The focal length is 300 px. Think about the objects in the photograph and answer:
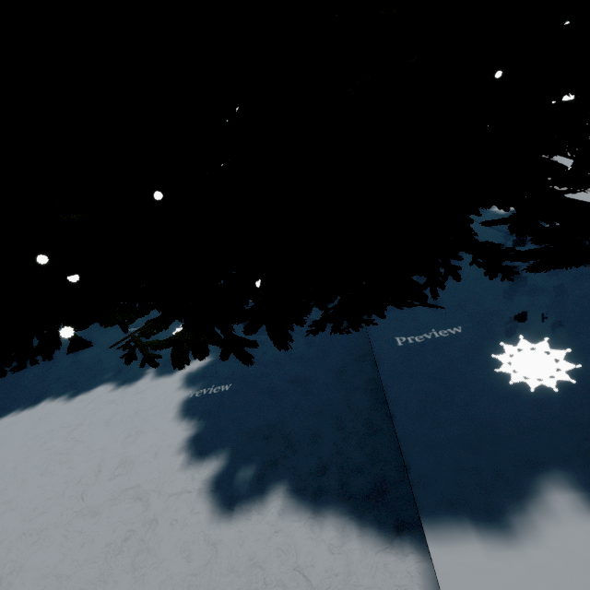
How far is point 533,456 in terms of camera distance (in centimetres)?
171

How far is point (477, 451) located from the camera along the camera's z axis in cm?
183

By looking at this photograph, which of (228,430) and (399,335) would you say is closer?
(228,430)

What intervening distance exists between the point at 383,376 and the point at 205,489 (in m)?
1.73

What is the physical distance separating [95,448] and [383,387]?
3.09 metres

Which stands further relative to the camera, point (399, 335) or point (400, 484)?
point (399, 335)

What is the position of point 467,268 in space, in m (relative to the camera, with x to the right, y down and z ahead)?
(2.34, -0.36, 4.00)

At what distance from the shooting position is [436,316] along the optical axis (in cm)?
323

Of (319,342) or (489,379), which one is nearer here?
(489,379)

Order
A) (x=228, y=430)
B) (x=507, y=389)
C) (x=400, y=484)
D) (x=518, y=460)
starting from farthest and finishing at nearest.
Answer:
(x=228, y=430), (x=507, y=389), (x=400, y=484), (x=518, y=460)

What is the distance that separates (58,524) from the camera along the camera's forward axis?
2.44m

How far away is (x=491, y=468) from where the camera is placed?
172 cm

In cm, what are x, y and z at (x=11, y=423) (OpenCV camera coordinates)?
(-405, 184, 421)

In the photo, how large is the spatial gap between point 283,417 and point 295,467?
0.56 metres

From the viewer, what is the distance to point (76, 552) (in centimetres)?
216

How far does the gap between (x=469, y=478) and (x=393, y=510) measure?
1.61ft

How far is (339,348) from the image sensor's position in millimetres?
3498

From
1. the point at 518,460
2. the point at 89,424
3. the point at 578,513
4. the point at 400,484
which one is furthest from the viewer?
the point at 89,424

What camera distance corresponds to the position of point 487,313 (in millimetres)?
3031

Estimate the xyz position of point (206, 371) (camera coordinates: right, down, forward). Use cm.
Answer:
(-116, 101, 390)

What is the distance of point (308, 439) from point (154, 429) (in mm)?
1776

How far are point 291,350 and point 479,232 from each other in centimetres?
391

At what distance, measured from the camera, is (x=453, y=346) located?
274 centimetres
